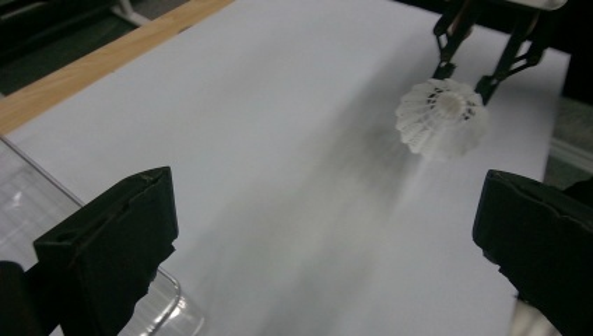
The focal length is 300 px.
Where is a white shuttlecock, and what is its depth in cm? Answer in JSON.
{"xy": [441, 114], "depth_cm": 24.9}
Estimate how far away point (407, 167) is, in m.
0.318
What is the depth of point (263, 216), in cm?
27.8
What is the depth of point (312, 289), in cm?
24.1
